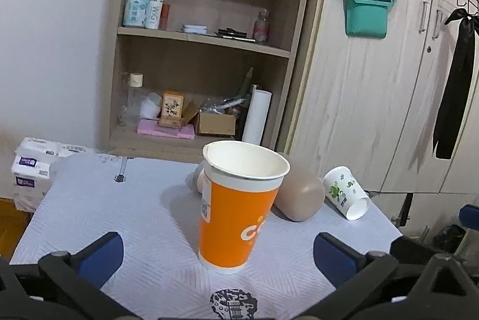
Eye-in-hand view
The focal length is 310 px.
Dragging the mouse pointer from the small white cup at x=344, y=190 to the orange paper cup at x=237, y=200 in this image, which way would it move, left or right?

left

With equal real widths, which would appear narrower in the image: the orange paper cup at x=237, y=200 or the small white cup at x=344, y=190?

the small white cup

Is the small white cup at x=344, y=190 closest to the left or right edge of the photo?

right

